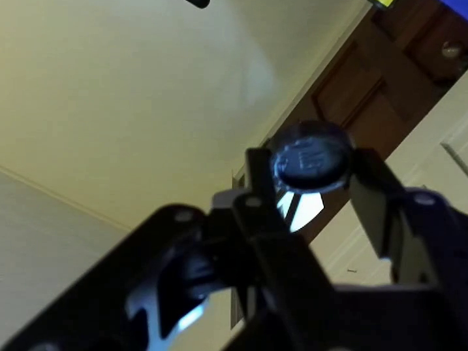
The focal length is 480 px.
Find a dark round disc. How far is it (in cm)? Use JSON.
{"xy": [310, 147], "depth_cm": 16.1}
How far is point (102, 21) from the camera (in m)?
1.91
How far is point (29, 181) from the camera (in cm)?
225.7
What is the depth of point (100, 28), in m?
1.93
